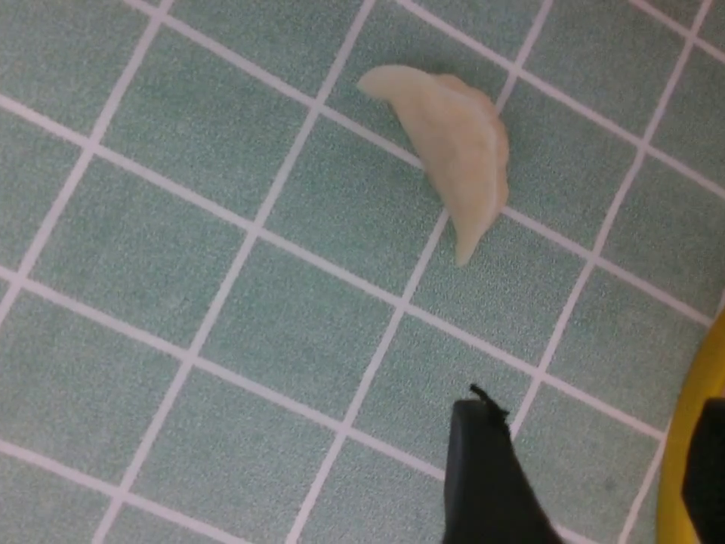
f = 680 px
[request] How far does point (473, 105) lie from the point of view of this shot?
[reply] 18.2 cm.
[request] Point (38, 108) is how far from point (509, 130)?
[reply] Estimated: 13.3 cm.
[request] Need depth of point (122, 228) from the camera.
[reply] Estimated at 18.1 cm.
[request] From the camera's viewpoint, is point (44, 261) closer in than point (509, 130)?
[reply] Yes
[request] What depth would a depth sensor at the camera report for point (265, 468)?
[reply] Somewhere near 18.8 cm.
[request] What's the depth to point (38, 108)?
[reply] Maybe 17.7 cm.
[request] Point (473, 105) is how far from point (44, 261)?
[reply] ~12.0 cm
